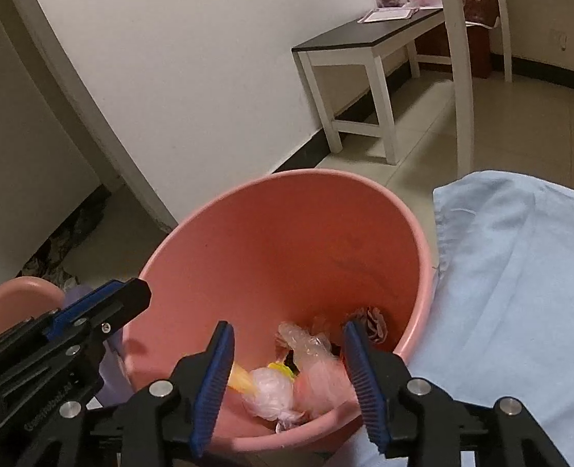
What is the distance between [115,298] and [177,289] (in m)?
0.127

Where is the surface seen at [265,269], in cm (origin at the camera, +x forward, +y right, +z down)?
(33.0, -2.3, 3.8)

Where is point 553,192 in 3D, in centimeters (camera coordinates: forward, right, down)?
(17.8, 20.4, -3.5)

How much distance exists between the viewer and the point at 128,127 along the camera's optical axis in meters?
0.677

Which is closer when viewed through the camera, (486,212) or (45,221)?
(486,212)

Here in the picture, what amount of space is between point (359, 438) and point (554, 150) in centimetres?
127.7

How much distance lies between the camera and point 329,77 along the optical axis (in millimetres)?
1108

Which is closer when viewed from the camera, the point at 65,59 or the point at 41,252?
the point at 65,59

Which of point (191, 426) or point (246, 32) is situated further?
point (246, 32)

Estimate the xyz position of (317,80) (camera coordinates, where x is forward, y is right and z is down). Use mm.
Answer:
(1014, 106, -536)

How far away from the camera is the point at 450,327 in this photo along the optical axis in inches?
6.41

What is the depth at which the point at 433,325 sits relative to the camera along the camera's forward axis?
167mm

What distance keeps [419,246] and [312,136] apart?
1.043 metres

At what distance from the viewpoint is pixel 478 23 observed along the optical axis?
1.128 metres

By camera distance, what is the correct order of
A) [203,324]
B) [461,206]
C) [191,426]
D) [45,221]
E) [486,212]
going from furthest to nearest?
1. [45,221]
2. [203,324]
3. [461,206]
4. [486,212]
5. [191,426]

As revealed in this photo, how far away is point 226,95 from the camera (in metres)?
0.844

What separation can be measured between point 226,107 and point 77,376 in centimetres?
88.1

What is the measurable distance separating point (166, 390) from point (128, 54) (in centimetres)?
79.1

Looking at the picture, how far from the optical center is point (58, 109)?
1329mm

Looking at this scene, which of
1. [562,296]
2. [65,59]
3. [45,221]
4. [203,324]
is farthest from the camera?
[45,221]

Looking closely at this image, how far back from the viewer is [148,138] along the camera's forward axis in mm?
723

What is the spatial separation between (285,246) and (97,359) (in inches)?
9.01

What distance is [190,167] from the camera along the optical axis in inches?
33.12
